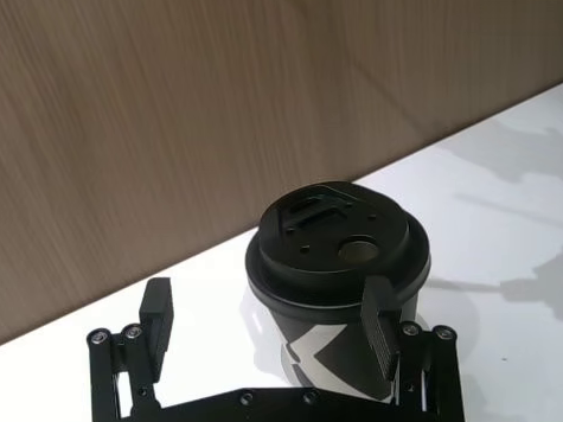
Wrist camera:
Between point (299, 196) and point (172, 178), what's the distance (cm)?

Estimated: 16.9cm.

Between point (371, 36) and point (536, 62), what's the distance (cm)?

Estimated: 24.5cm.

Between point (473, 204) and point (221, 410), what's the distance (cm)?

Estimated: 33.2cm.

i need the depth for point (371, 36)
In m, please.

Depth: 0.418m.

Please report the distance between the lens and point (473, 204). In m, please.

Its depth is about 0.401m.

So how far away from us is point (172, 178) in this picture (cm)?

Somewhere near 38.0cm.

